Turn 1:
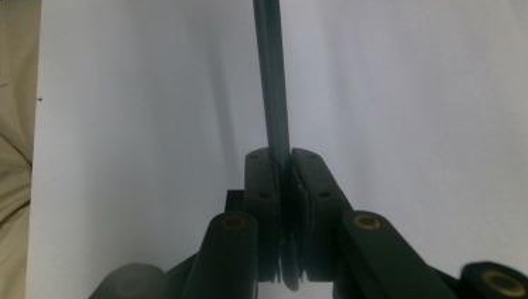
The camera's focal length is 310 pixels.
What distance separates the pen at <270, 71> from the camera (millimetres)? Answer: The depth of the pen at <270, 71> is 83 millimeters.
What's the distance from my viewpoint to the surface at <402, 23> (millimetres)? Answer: The z-distance from the camera to the surface at <402, 23> is 185 millimeters.
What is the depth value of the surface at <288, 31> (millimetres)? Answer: Seen from the camera, the surface at <288, 31> lies at a depth of 181 millimeters.
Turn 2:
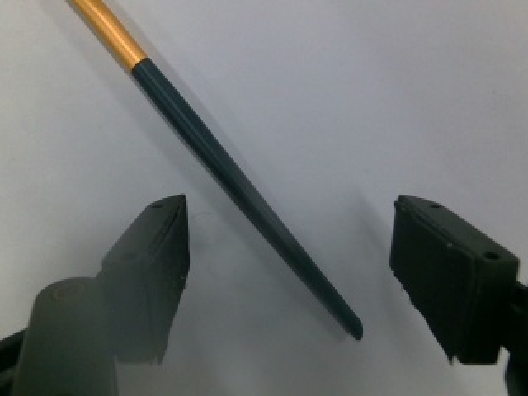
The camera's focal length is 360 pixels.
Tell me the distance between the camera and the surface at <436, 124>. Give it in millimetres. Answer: The range from the camera to the surface at <436, 124> is 122 millimeters.
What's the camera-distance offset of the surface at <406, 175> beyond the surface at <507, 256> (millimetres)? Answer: In this image, the surface at <406, 175> is behind the surface at <507, 256> by roughly 55 millimeters.
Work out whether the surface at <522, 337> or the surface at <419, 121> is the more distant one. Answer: In terms of distance to the camera, between the surface at <522, 337> and the surface at <419, 121> the larger belongs to the surface at <419, 121>.
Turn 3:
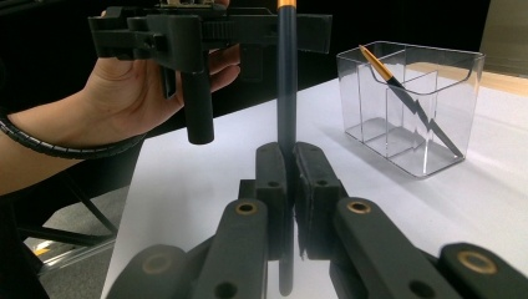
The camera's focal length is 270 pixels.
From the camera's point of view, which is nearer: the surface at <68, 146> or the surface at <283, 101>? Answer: Between the surface at <68, 146> and the surface at <283, 101>, the one that comes first in depth is the surface at <283, 101>.
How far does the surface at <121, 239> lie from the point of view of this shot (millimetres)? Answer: The surface at <121, 239> sits 280 millimeters from the camera.
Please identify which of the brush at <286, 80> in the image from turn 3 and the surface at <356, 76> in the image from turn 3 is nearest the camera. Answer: Of the brush at <286, 80> in the image from turn 3 and the surface at <356, 76> in the image from turn 3, the shallower in depth is the brush at <286, 80> in the image from turn 3.
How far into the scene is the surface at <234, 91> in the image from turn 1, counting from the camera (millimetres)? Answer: The depth of the surface at <234, 91> in the image from turn 1 is 171 millimeters.
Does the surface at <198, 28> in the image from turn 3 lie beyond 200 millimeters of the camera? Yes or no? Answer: no
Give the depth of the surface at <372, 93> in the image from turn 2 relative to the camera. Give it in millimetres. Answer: The range from the camera to the surface at <372, 93> in the image from turn 2 is 119 millimeters.
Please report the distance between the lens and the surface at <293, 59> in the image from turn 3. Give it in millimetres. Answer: The z-distance from the camera to the surface at <293, 59> in the image from turn 3 is 90 millimeters.
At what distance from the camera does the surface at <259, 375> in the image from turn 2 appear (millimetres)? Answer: Looking through the camera, the surface at <259, 375> in the image from turn 2 is about 117 millimeters away.
